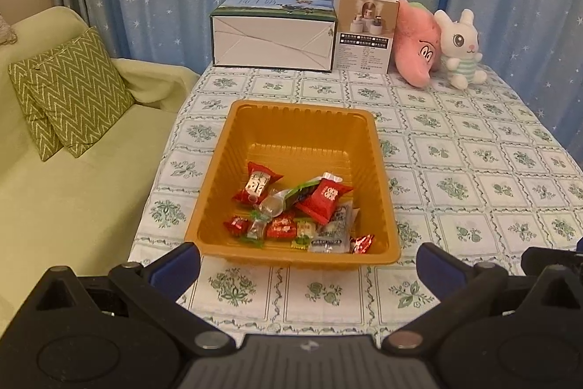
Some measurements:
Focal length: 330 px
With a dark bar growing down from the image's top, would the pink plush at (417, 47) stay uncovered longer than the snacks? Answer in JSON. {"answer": "no"}
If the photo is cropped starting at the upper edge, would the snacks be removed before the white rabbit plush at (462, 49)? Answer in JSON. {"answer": "no"}
